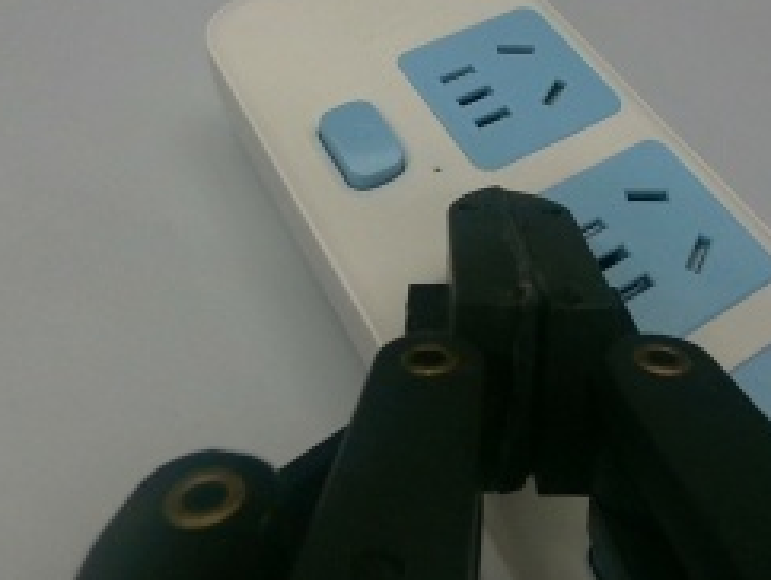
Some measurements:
[request] Tell me the distance from the viewpoint to the power strip. Give it in millimetres.
[reply] 136 millimeters.
[request] Quick one: depth of the blue switch, in millimetres?
[reply] 126 millimeters.
[request] For a two-finger grasp, how wide is the blue switch, in millimetres?
[reply] 11 millimeters.
